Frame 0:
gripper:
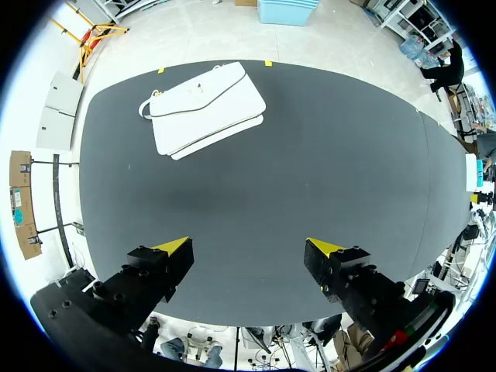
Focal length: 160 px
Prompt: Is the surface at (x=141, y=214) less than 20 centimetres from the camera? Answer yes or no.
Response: no

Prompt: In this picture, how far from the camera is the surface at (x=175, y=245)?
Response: approx. 9.4 centimetres

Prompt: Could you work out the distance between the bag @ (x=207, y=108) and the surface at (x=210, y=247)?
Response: approx. 27.2 centimetres

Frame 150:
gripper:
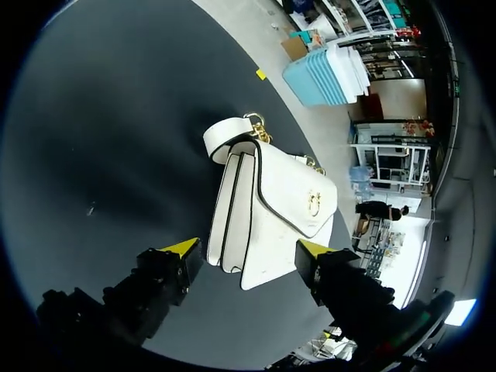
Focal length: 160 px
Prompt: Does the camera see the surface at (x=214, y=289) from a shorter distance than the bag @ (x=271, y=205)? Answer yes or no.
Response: no

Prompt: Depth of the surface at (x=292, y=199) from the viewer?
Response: approx. 15.7 centimetres

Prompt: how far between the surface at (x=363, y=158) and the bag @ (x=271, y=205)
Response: approx. 387.9 centimetres

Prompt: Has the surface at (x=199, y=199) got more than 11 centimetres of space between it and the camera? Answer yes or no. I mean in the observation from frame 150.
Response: yes

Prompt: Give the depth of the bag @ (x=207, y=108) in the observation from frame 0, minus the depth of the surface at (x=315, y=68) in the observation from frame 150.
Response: -82.2 centimetres

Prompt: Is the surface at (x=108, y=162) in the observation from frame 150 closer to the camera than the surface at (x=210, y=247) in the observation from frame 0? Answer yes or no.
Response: yes

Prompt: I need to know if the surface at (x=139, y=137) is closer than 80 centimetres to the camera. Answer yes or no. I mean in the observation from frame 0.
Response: yes

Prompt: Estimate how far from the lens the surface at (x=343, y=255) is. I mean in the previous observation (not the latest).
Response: approx. 7.3 centimetres

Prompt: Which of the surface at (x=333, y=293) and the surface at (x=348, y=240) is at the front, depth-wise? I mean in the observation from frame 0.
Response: the surface at (x=333, y=293)

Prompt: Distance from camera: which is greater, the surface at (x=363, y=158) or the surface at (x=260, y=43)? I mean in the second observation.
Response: the surface at (x=363, y=158)

